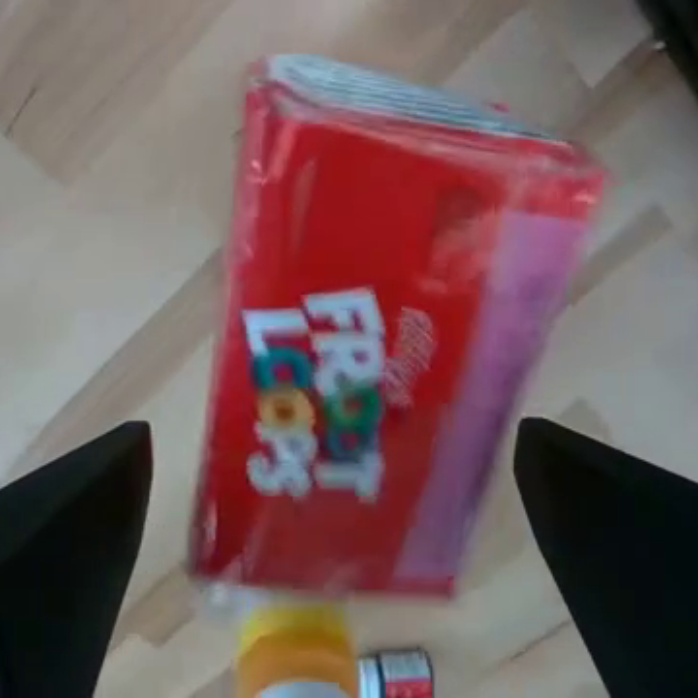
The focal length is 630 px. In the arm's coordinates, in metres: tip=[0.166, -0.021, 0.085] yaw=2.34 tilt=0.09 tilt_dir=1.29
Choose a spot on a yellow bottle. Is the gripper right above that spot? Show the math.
Yellow bottle: at (295, 658)
Going straight down, the gripper lands at: (350, 456)
Offset right in the picture ≈ -0.008 m
Offset up in the picture ≈ -0.083 m
Picture right, in the arm's axes = (cos(yaw), sin(yaw)) = (cos(2.34), sin(2.34)) = (-0.696, 0.718)
Picture up, in the arm's axes = (-sin(yaw), cos(yaw)) = (-0.718, -0.696)
Move = offset right · picture right + offset up · picture up = -0.008 · (-0.696, 0.718) + (-0.083) · (-0.718, -0.696) = (0.065, 0.052) m
Goal = tip + move = (0.166, -0.021) + (0.065, 0.052) = (0.231, 0.031) m
Length of the move = √(0.065² + 0.052²) = 0.083 m
Lined up (within 0.02 m)? 0.083 ≥ 0.02, so no
